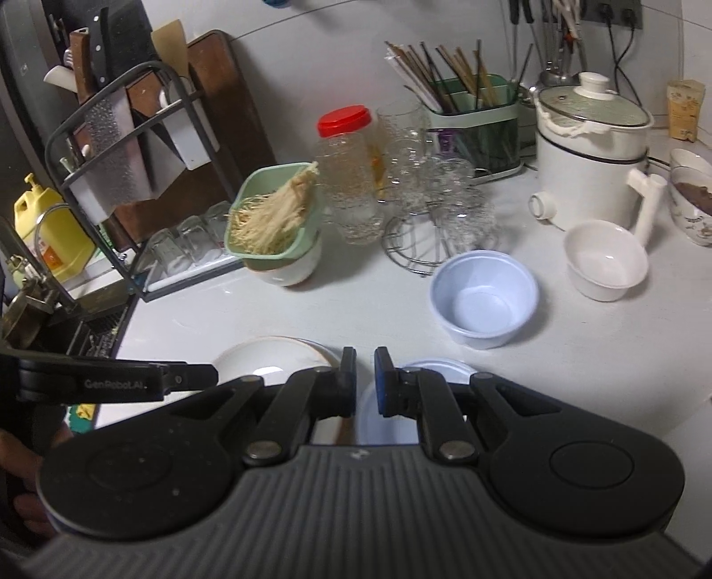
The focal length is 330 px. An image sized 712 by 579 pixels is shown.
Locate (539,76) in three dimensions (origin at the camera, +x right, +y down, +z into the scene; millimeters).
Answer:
(295, -323, 418)

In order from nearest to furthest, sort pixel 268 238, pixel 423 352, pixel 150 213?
pixel 423 352 → pixel 268 238 → pixel 150 213

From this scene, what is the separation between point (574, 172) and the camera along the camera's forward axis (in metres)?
0.34

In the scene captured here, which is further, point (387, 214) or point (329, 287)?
point (387, 214)

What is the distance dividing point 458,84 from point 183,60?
16.69 inches

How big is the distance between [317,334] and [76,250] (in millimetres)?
816

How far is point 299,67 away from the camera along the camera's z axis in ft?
1.56

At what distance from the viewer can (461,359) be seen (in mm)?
328

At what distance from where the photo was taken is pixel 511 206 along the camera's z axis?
47.7 cm

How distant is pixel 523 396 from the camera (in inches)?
2.91

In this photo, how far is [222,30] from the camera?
409mm

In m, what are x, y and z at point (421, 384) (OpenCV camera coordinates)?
(0.017, 0.031, 0.087)

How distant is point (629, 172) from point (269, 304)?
518 millimetres

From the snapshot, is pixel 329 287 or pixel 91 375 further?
pixel 329 287

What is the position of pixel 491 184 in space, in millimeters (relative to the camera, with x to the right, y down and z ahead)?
(229, -154, 531)

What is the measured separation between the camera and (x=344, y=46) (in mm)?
462

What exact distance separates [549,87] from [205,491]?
528 millimetres

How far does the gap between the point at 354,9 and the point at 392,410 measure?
0.57 metres

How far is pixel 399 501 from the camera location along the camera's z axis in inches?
1.67

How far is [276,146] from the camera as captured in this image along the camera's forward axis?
0.56 m

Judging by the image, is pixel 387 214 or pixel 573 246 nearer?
pixel 573 246

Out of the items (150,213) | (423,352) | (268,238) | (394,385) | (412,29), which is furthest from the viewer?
(150,213)

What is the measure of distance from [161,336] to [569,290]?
1.994 feet
